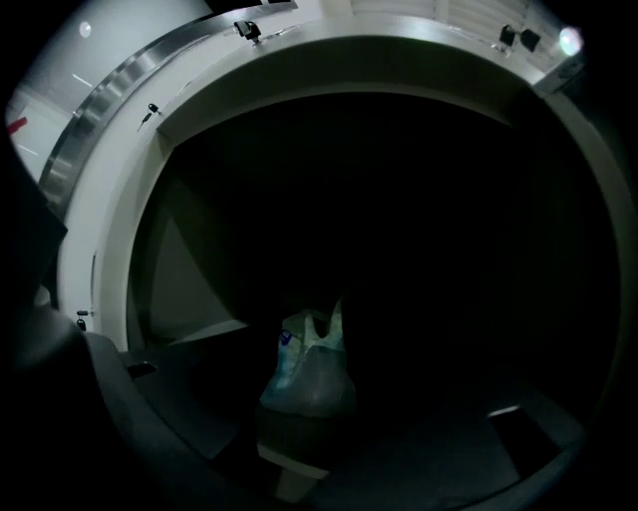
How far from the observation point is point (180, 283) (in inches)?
5.91

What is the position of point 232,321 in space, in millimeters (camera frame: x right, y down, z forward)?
(-159, 128, 248)

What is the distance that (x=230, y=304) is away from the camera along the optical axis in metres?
0.248

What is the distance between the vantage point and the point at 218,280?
0.701 ft

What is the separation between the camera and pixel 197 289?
0.584 ft

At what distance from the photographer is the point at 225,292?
233 millimetres

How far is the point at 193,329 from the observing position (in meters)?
0.167

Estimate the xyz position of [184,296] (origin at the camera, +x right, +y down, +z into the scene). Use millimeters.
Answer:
(-175, 57, 157)

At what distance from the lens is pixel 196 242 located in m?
0.166

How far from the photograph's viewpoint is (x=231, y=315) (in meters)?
0.253

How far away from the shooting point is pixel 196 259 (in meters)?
0.171

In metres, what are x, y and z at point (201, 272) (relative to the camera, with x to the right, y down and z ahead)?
(-0.163, 0.027, 0.181)
